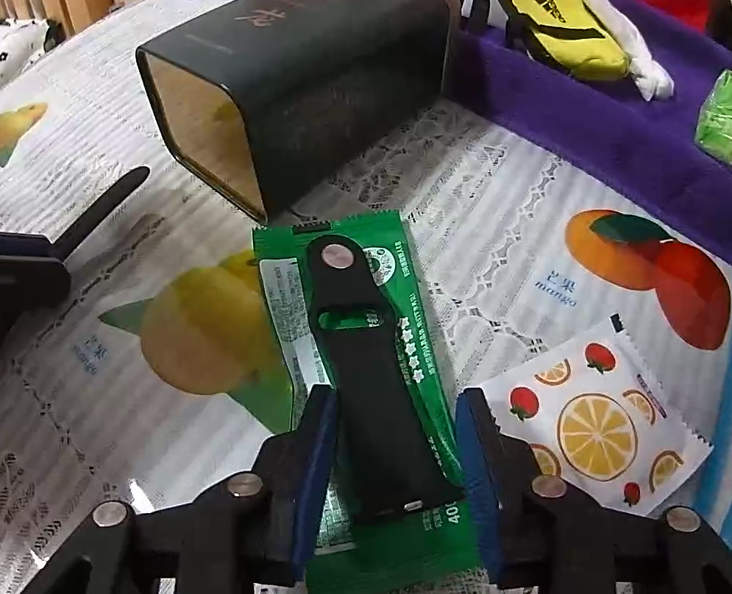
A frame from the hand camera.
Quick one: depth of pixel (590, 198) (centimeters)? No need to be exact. roughly 18 centimeters
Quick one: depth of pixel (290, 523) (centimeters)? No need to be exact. roughly 7 centimeters
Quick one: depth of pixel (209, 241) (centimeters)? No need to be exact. roughly 17 centimeters
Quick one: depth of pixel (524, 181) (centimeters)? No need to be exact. roughly 18 centimeters
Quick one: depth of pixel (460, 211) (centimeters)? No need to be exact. roughly 18 centimeters
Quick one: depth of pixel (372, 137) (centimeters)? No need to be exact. roughly 19 centimeters
